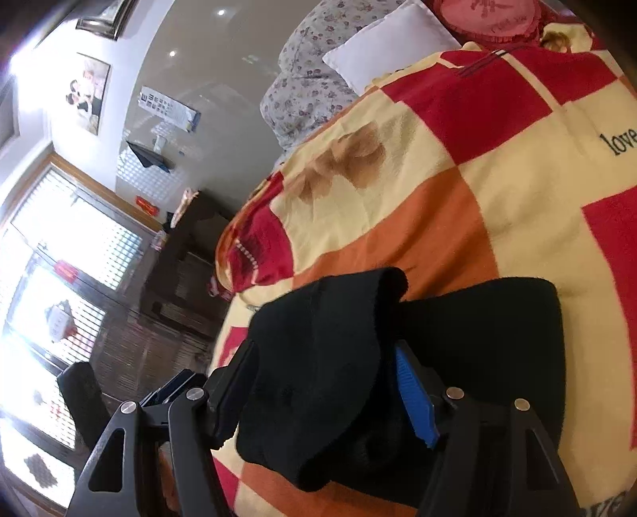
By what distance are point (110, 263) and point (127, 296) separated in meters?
0.364

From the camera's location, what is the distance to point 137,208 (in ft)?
6.179

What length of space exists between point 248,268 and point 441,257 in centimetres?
38.9

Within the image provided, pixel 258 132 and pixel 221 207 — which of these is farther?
pixel 221 207

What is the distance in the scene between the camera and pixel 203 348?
2.180 metres

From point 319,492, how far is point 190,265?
2.503 m

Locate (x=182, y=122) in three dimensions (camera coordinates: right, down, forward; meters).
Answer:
(-0.880, -1.031, 1.150)

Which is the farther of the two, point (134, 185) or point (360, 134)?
point (134, 185)

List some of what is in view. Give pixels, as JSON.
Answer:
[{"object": "pants", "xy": [319, 358]}]

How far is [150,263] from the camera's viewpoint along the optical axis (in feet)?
6.537

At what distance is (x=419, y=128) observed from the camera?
0.194 meters

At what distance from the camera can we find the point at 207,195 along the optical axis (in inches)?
65.86

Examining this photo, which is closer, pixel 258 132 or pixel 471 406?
pixel 471 406

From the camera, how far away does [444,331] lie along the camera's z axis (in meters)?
0.109

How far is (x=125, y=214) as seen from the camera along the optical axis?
1.812 m

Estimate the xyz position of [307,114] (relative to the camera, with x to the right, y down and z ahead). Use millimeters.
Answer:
(-45, -634, 769)

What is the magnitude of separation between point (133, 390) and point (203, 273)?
1383 mm

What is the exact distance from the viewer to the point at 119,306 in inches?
65.91
